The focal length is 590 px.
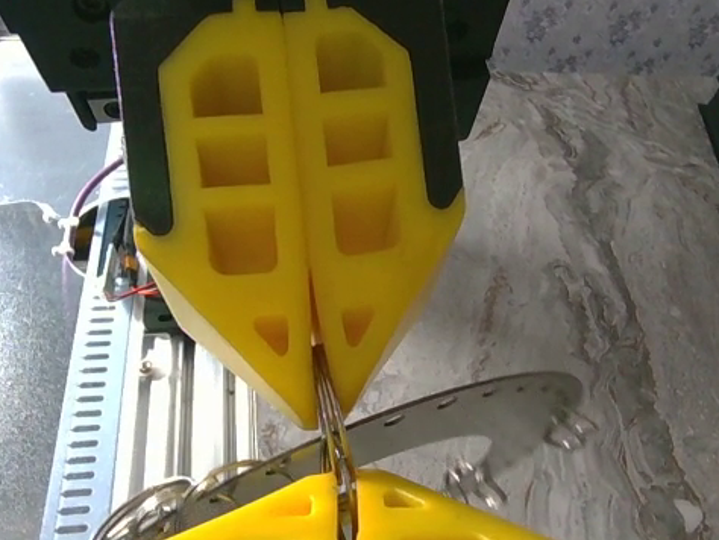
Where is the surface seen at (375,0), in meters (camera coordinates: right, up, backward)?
(0.002, 0.043, -0.094)

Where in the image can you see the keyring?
(335, 439)

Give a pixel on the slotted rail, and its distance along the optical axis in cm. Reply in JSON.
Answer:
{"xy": [97, 416], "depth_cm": 39.7}

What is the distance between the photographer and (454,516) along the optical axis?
7.5 cm

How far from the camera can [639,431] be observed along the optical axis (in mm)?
440

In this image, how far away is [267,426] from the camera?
1.333 feet

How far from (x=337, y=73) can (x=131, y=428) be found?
1.189 ft

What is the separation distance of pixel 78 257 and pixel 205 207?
0.44 metres

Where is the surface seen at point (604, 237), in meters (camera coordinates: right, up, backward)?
(0.231, 0.031, -0.565)

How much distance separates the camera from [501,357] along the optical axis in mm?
466

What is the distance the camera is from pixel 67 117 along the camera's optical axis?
0.58 m

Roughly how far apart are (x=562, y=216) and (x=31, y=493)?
494 mm

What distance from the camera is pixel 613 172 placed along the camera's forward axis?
62.8 centimetres

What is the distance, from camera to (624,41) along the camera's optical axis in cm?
78.8

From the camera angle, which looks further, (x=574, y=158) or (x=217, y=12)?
(x=574, y=158)

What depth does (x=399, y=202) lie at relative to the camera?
9.1 cm

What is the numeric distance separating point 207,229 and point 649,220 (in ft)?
1.93

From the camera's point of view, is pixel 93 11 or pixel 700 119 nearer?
pixel 93 11

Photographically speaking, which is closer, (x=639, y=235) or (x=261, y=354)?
(x=261, y=354)
